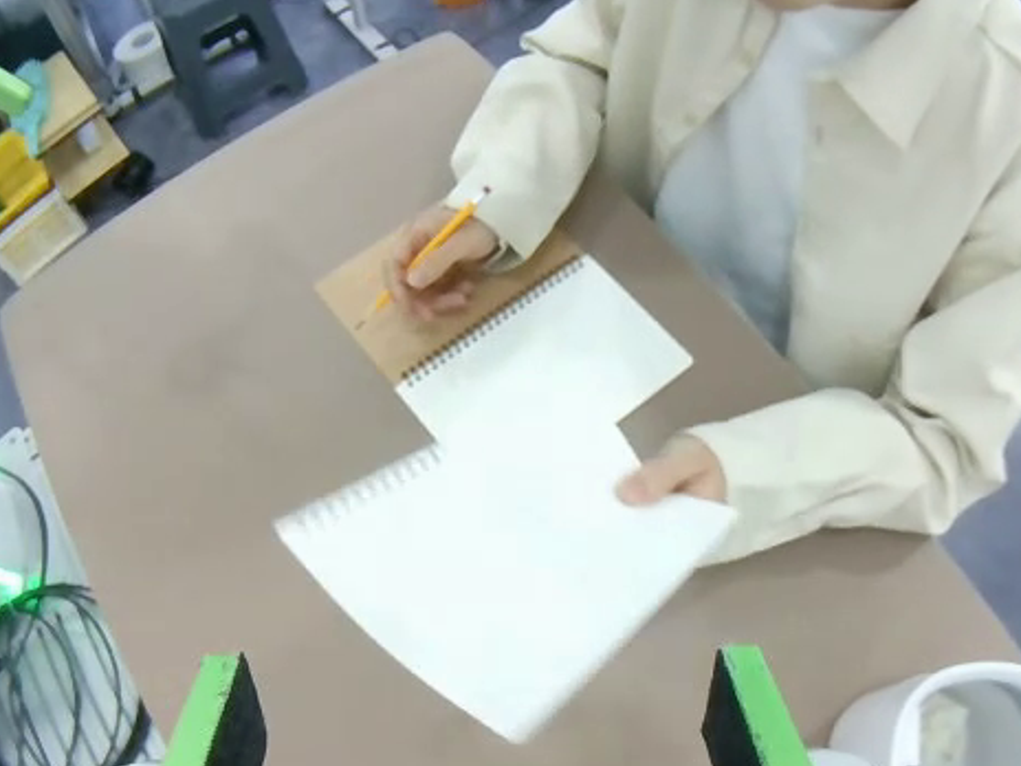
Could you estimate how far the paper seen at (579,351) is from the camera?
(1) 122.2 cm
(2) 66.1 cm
(2)
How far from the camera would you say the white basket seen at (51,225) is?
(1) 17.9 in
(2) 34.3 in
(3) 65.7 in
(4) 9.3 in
(3)
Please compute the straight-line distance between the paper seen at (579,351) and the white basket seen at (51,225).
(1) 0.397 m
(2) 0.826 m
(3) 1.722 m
(3)
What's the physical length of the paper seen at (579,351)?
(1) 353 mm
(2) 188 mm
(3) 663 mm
(2)
